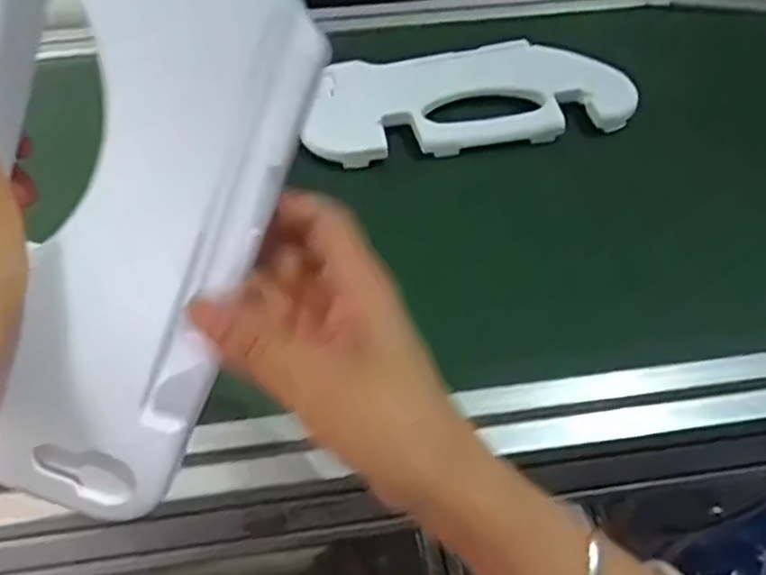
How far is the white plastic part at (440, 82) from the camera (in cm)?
57.5
